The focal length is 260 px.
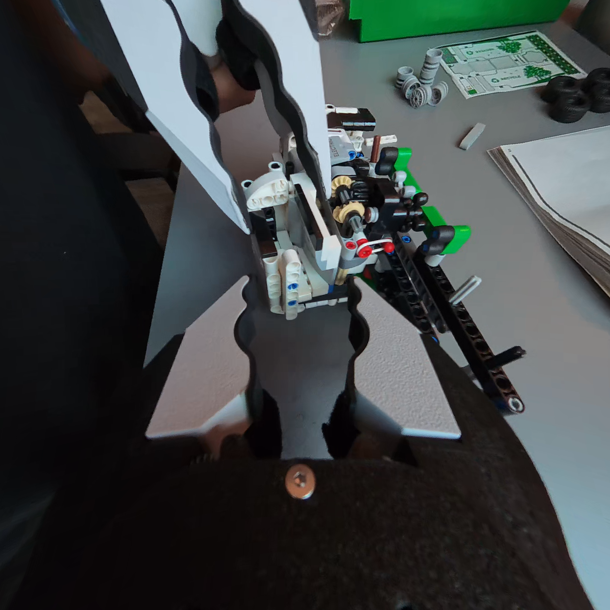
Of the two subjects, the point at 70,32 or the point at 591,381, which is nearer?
the point at 591,381

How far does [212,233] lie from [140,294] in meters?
0.08

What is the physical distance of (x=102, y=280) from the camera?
0.18m

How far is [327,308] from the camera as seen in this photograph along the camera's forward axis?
198 millimetres

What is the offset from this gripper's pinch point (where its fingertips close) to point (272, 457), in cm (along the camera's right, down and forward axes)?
(-2.0, 11.0, 0.6)

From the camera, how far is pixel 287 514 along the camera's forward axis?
4.5cm

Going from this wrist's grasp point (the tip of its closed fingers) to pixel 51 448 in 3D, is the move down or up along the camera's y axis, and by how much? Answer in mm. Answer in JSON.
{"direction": "down", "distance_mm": 96}

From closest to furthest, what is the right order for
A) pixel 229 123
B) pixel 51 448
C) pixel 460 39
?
pixel 51 448 < pixel 229 123 < pixel 460 39

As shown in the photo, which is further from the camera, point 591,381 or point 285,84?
point 591,381

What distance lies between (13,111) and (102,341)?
13.5 centimetres

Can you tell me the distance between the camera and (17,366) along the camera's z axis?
0.423 feet

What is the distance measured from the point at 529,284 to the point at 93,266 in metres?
0.32

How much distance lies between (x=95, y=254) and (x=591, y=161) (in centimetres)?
42.1

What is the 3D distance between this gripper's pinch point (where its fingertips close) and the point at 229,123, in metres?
0.27

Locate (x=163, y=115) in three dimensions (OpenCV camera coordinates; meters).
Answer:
(-0.061, -0.081, 0.109)

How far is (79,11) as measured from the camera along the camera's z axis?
0.322ft

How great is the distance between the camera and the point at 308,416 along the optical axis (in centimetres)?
16.7

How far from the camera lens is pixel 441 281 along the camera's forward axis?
0.424ft

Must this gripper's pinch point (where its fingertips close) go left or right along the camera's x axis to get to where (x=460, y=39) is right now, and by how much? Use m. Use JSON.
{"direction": "right", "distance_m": 0.210}

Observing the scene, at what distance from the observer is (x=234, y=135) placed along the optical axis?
0.29 m

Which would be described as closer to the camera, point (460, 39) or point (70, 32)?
point (70, 32)

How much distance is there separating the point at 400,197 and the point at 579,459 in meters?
0.18

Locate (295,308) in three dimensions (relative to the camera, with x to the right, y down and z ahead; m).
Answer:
(-0.006, 0.002, 0.152)

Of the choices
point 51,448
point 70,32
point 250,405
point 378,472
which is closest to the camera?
point 378,472

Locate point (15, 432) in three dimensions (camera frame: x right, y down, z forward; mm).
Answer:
(-146, 64, 129)

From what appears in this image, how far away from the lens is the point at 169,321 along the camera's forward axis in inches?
7.94

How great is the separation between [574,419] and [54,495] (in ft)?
0.96
